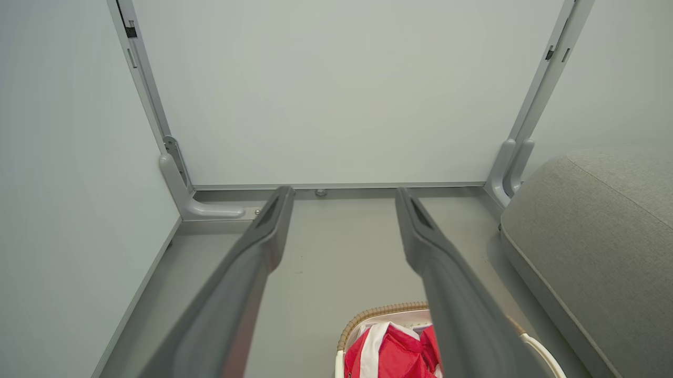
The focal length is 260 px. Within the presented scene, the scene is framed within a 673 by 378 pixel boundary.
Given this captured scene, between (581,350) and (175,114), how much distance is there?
3.091 feet

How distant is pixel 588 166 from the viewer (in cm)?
44.6

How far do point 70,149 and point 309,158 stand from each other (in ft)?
1.560

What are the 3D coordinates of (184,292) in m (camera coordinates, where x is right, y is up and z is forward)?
(-0.326, -0.240, 0.542)

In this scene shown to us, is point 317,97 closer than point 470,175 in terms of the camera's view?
Yes

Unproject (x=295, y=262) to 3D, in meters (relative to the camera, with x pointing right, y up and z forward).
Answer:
(-0.097, -0.198, 0.620)

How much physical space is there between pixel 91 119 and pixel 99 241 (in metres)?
0.180

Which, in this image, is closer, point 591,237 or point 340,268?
point 591,237

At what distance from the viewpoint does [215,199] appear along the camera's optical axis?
2.531 feet

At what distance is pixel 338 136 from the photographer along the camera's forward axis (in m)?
0.680

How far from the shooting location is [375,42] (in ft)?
1.841

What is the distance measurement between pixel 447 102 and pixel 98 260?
77.4 cm

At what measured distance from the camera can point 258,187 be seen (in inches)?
29.32

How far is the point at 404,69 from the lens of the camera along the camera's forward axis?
60.0 cm

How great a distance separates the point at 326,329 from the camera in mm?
497

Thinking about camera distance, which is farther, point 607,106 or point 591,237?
point 607,106

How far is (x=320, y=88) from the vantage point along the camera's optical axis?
60.5 centimetres

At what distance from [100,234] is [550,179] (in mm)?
785

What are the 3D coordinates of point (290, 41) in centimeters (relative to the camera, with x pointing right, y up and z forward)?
(-9.7, 29.6, 54.2)

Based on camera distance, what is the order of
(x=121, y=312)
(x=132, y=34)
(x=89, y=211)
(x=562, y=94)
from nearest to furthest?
(x=89, y=211) → (x=121, y=312) → (x=132, y=34) → (x=562, y=94)

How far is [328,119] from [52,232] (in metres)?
0.530

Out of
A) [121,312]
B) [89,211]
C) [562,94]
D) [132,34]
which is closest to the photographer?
[89,211]

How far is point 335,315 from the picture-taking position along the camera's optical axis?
1.710 ft
